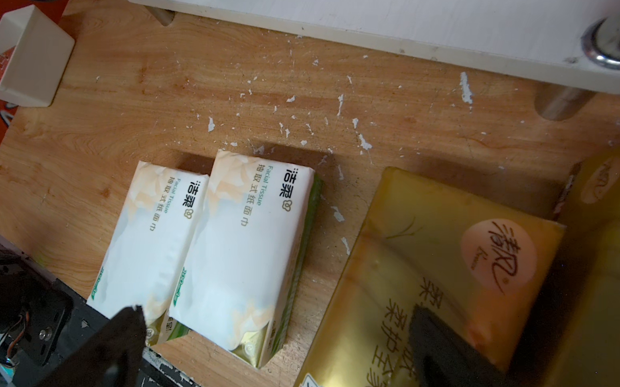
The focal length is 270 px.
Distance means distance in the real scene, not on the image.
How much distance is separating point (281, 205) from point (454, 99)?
168 mm

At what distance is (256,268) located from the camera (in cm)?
19.4

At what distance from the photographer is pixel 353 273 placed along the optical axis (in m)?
0.159

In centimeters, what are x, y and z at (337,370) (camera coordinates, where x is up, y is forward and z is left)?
(-8.4, 14.7, -1.3)

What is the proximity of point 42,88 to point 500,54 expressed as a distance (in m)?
0.632

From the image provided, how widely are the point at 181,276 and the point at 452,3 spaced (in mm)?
270

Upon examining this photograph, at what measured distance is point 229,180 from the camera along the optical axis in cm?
21.3

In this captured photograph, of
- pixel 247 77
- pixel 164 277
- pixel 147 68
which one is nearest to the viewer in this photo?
pixel 164 277

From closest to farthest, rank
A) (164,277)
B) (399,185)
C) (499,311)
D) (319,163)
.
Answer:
(499,311) → (399,185) → (164,277) → (319,163)

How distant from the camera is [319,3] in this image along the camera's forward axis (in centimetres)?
21.4

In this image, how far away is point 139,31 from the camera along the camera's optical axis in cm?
39.1

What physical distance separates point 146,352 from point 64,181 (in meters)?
0.279

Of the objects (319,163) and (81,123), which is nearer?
(319,163)

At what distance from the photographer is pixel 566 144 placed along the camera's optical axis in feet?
0.684

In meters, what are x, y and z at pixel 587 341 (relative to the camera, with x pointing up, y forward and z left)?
(-0.056, 0.130, -0.113)

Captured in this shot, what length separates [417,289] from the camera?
0.144 m

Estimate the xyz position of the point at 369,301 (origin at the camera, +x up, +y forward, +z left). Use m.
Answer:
(-0.052, 0.150, -0.030)

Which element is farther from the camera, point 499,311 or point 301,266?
point 301,266

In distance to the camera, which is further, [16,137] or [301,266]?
[16,137]

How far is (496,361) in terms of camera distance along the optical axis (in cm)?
13.6

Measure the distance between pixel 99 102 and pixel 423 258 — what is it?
1.595ft

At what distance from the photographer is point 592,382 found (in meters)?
0.126

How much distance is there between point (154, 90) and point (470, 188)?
0.388 m
